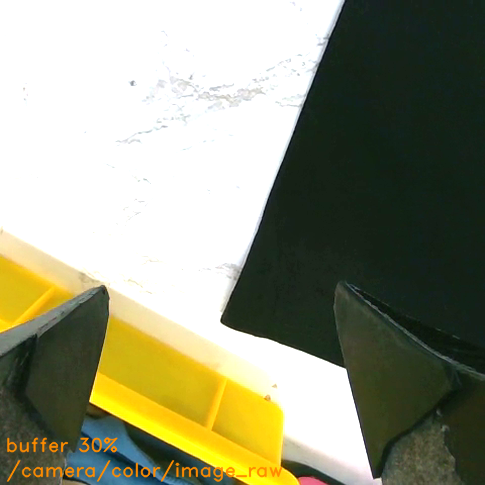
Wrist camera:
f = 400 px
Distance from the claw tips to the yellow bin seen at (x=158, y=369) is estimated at 11.8 cm.
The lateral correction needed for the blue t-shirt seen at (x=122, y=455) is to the left.
